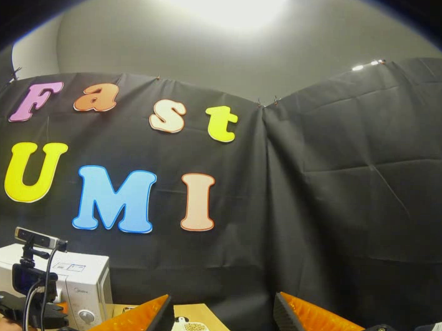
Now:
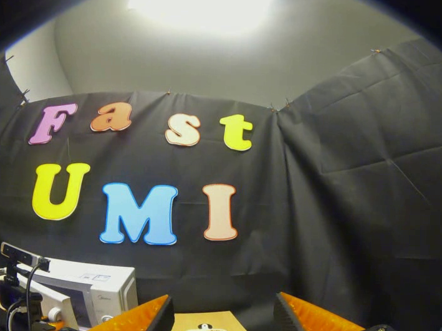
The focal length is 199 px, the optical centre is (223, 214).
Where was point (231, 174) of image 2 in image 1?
[212, 164]
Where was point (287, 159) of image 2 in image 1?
[268, 154]
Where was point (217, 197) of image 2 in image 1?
[196, 187]
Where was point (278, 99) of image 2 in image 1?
[266, 95]
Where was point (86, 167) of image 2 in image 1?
[63, 148]
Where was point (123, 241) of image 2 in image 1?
[97, 227]
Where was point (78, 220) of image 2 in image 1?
[50, 203]
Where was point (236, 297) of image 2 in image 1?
[210, 289]
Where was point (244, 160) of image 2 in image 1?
[226, 152]
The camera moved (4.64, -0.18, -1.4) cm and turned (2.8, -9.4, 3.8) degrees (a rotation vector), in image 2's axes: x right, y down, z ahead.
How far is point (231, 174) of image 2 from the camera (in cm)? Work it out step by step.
In image 1: (212, 164)
Lens distortion: too large to triangulate
Estimated depth ≈ 101.3 cm
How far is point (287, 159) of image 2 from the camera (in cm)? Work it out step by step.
In image 1: (268, 154)
Lens distortion: too large to triangulate
Estimated depth ≈ 104.3 cm
